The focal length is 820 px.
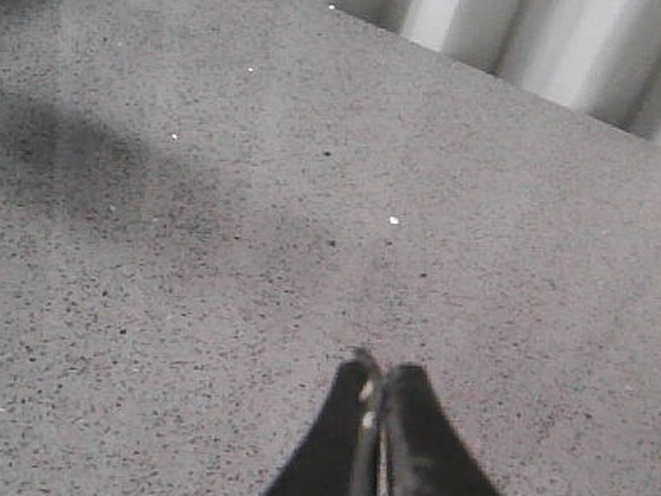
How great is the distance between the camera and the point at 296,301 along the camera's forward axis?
46.9cm

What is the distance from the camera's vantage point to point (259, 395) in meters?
0.418

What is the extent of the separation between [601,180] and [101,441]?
0.424 metres

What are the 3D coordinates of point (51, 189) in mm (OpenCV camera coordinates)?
(-160, -35, 488)

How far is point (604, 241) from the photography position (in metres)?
0.577

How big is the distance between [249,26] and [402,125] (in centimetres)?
16.0

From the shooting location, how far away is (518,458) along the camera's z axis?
427 mm

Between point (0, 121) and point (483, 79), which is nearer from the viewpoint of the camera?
point (0, 121)

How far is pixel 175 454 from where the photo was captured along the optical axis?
1.266 feet

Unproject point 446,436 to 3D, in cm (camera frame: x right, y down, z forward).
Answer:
(1.3, 2.1, 9.2)

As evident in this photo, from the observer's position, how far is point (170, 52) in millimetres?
620

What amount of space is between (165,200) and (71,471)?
0.183 m

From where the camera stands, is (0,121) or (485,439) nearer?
(485,439)

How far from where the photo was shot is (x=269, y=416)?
0.411 metres

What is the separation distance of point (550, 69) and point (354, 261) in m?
0.320

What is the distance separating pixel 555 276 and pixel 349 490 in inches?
18.89

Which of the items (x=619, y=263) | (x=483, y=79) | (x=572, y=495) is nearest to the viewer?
(x=572, y=495)

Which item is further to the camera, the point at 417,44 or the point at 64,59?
the point at 417,44

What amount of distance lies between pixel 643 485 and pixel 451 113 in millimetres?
327

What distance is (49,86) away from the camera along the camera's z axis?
1.824 feet

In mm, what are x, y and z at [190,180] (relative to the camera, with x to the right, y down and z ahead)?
(-87, -42, 521)

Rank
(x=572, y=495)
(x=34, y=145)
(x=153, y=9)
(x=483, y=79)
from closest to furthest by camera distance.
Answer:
(x=572, y=495) < (x=34, y=145) < (x=153, y=9) < (x=483, y=79)

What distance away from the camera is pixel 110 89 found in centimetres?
56.9
